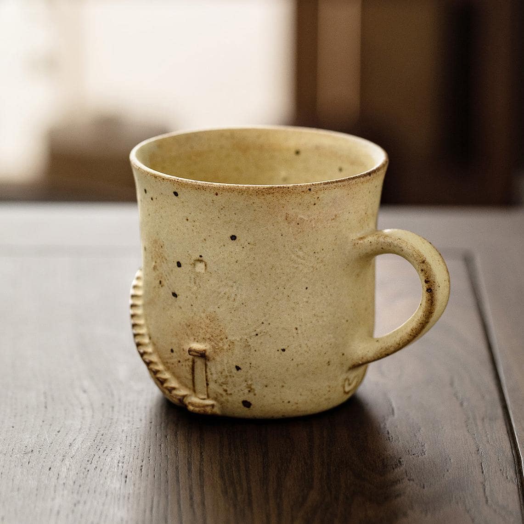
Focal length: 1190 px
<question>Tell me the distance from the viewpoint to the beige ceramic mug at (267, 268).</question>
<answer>40.4 centimeters.</answer>
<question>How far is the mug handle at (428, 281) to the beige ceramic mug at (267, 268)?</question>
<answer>Around 5.5 centimeters, point to point.</answer>
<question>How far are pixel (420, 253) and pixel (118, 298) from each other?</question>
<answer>It's about 18.4 centimeters.</answer>
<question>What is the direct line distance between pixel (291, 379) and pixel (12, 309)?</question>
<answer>About 16.3 centimeters apart.</answer>
